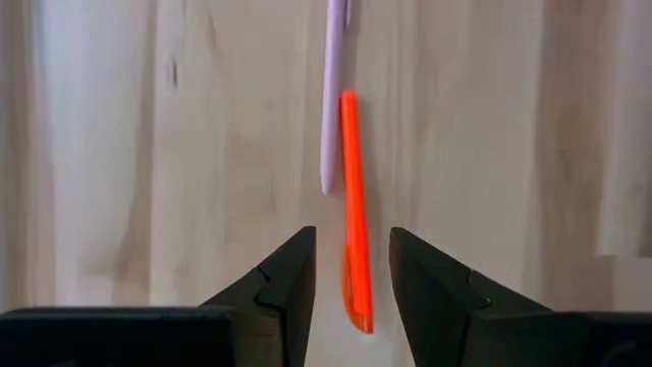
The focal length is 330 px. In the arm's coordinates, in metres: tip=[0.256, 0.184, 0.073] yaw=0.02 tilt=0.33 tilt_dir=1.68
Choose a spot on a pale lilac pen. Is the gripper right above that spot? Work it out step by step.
Pale lilac pen: pixel (338, 19)
Going straight down, the gripper lands at: (351, 219)
Error right in the image ≈ -0.006 m
Error up in the image ≈ 0.108 m
Image right, in the arm's axes = (cos(yaw), sin(yaw)) = (cos(0.02), sin(0.02)) = (1.000, 0.020)
Image up, in the arm's axes = (-sin(yaw), cos(yaw)) = (-0.020, 1.000)
Move = error right × image right + error up × image up = -0.006 × (1.000, 0.020) + 0.108 × (-0.020, 1.000) = (-0.008, 0.108) m
New position = tip + move = (0.256, 0.184) + (-0.008, 0.108) = (0.248, 0.292) m
Length of the move = √((-0.008)² + 0.108²) = 0.108 m
Lined up (within 0.02 m)? 0.108 ≥ 0.02, so no
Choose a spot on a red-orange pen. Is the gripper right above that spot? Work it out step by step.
Red-orange pen: pixel (357, 271)
Going straight down, the gripper lands at: (351, 219)
Error right in the image ≈ 0.003 m
Error up in the image ≈ -0.028 m
Image right, in the arm's axes = (cos(yaw), sin(yaw)) = (cos(0.02), sin(0.02)) = (1.000, 0.020)
Image up, in the arm's axes = (-sin(yaw), cos(yaw)) = (-0.020, 1.000)
Move = error right × image right + error up × image up = 0.003 × (1.000, 0.020) + (-0.028) × (-0.020, 1.000) = (0.004, -0.028) m
New position = tip + move = (0.256, 0.184) + (0.004, -0.028) = (0.260, 0.156) m
Length of the move = √(0.004² + (-0.028)²) = 0.028 m
Lined up (within 0.02 m)? 0.028 ≥ 0.02, so no
